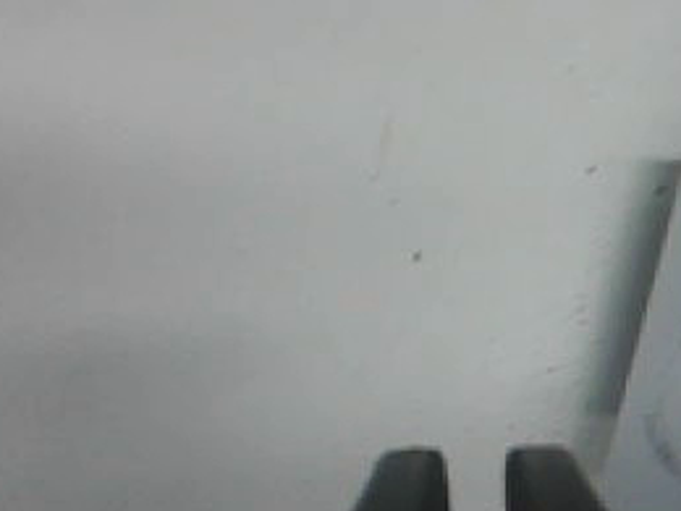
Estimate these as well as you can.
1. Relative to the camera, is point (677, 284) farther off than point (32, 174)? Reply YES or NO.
YES
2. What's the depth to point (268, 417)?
10.2 in
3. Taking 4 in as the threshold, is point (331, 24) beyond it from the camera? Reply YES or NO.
YES
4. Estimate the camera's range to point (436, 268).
10.4 in
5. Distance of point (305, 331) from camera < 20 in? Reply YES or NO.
YES
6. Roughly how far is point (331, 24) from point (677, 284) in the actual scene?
3.5 in
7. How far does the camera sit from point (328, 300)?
10.0 in
